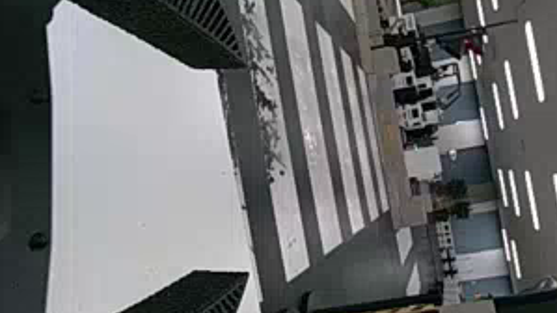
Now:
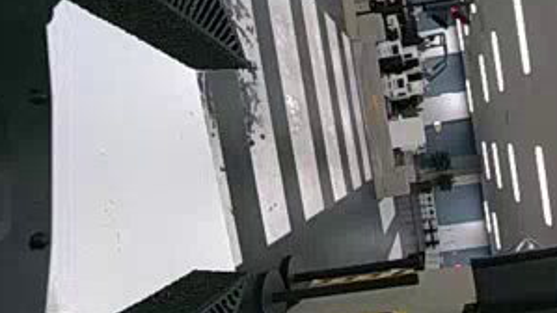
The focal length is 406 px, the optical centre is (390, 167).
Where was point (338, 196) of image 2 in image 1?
[355, 228]
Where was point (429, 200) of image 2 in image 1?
[446, 228]
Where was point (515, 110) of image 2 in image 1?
[530, 138]
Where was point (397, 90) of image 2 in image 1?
[412, 120]
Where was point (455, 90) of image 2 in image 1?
[469, 118]
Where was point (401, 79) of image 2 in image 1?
[416, 109]
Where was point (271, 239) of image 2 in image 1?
[290, 276]
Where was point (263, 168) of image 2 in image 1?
[283, 205]
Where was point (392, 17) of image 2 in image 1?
[405, 49]
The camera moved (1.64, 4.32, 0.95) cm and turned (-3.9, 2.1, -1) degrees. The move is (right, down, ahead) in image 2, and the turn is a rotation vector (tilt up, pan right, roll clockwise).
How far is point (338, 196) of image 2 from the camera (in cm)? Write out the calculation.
Same point in image 1: (355, 228)
Lens distortion: small
Corrected for the turn = (355, 228) rotated by (3.9, -2.1, 1) degrees = (339, 199)
Shift in y = 199 - 196 = 3 px, too small to triangulate
Estimated depth ≈ 423.1 cm
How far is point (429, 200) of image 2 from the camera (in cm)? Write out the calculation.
Same point in image 1: (446, 228)
Lens distortion: small
Corrected for the turn = (446, 228) rotated by (3.9, -2.1, 1) degrees = (430, 201)
Shift in x = 430 - 429 = 1 px, too small to triangulate
Estimated depth ≈ 1362.6 cm
